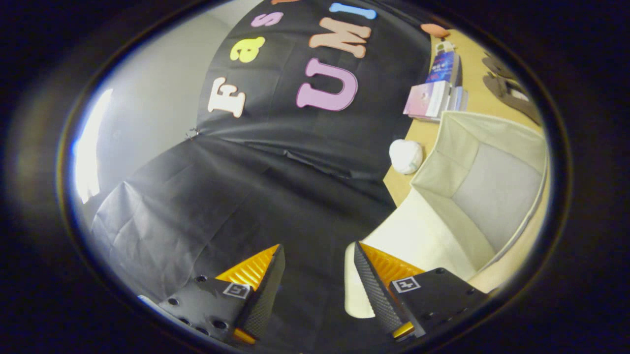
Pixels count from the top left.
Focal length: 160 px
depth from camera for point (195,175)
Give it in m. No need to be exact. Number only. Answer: 0.63
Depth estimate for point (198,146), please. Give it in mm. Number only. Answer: 795
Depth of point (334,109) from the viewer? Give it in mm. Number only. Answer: 764
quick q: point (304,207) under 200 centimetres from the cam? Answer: yes
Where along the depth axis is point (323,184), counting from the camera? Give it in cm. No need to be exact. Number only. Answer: 85
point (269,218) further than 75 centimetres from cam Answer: no
